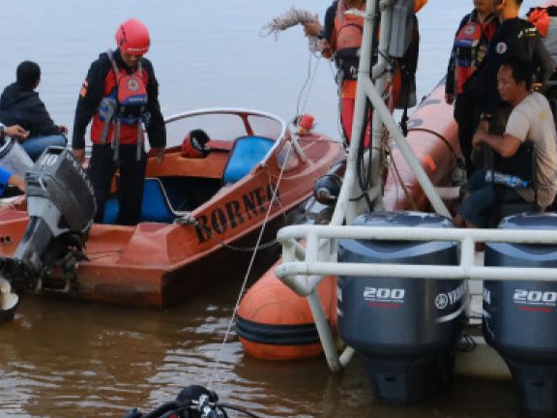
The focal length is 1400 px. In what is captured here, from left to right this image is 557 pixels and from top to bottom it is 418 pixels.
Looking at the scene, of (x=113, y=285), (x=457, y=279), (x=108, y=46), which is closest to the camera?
(x=457, y=279)

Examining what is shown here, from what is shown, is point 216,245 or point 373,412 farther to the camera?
point 216,245

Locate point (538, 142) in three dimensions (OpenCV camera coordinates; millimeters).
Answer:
(1329, -339, 7193)

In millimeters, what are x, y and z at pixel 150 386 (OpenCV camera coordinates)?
(-678, 939, 7381)

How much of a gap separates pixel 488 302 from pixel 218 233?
292 cm

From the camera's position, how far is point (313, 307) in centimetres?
683

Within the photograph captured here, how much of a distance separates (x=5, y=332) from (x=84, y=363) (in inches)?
30.0

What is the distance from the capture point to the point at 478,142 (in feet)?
24.1

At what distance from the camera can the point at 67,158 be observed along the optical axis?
8.31 meters

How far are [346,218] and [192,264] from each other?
155 cm

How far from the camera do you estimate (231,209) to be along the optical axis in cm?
907

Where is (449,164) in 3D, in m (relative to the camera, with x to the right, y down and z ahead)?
(1.15, -0.30, 9.42)

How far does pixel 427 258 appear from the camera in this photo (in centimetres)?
630

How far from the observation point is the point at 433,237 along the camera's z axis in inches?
240

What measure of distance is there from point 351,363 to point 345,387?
0.95ft

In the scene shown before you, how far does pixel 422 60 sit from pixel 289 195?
28.5 feet

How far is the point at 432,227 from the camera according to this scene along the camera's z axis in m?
6.20

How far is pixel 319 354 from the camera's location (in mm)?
7577

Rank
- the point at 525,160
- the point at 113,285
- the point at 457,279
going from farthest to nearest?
the point at 113,285, the point at 525,160, the point at 457,279

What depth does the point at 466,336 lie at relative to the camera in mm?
6993

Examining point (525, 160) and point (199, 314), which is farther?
point (199, 314)

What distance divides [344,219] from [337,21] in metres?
2.23

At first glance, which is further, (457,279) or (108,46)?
(108,46)
